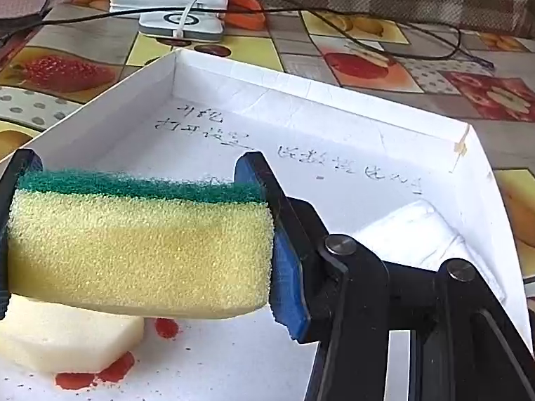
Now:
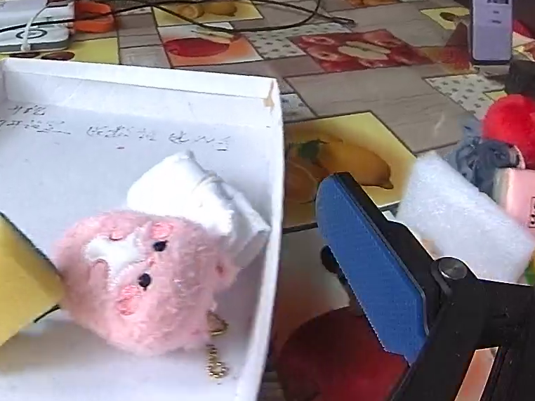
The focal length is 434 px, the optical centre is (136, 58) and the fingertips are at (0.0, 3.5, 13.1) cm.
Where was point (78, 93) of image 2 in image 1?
[261, 103]
